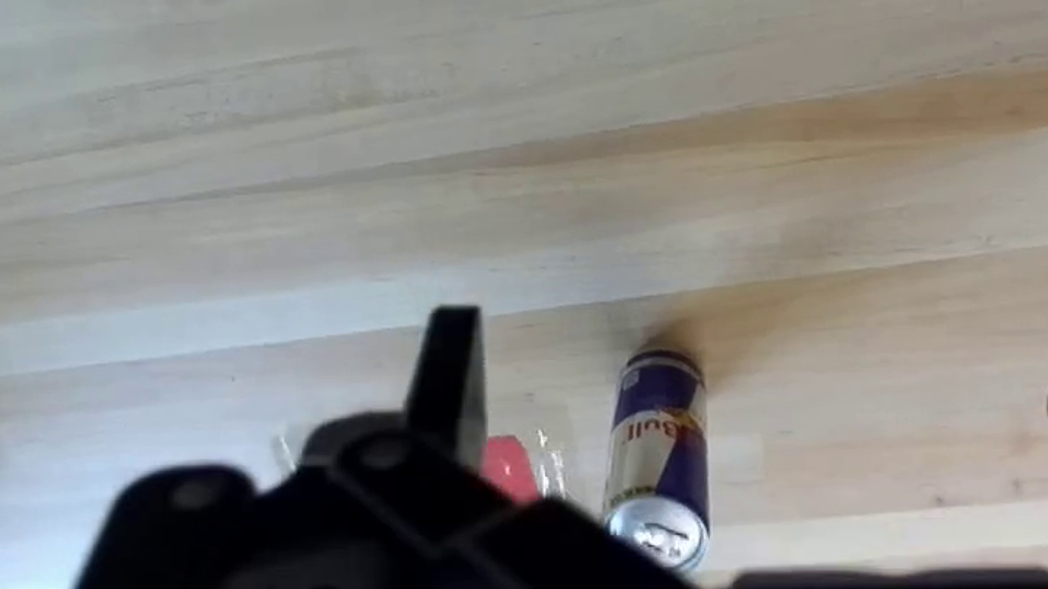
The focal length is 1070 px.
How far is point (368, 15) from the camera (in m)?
0.55
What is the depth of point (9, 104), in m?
0.60
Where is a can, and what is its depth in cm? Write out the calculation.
Pixel: (658, 423)
Endpoints: (610, 461), (706, 459)
Size in pixels = sqrt((706 - 610)^2 + (461 - 459)^2) = 96 px
Physical size: about 4.9 cm
Distance from the camera = focal length * physical size / size in pixels = 1070 * 4.9 / 96 = 54.6 cm
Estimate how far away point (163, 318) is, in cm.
64.4
